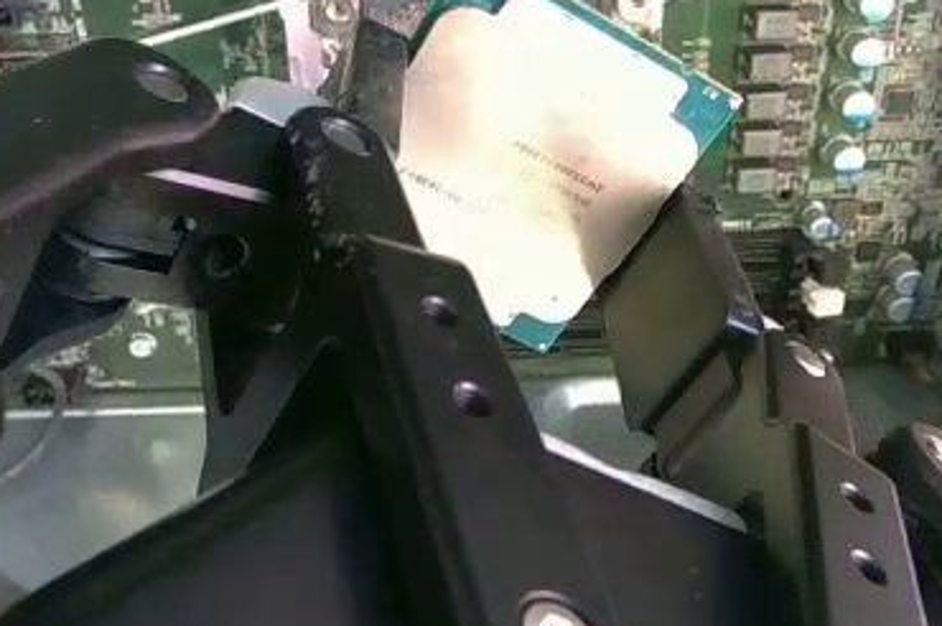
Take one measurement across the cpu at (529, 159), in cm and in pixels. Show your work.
Physical size ≈ 4.2 cm
Endpoints: (403, 81), (647, 231)
Size in the image = √((647 − 403)² + (231 − 81)²) = 286 px
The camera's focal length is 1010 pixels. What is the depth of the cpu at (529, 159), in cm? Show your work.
Depth = focal length × physical size ÷ size in the image = 1010 × 4.2 ÷ 286 = 14.8 cm
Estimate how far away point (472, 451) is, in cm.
7.3
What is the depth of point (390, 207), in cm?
10.4
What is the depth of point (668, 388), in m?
0.131
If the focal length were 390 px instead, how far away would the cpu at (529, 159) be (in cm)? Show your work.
Depth = focal length × physical size ÷ size in the image = 390 × 4.2 ÷ 286 = 5.7 cm
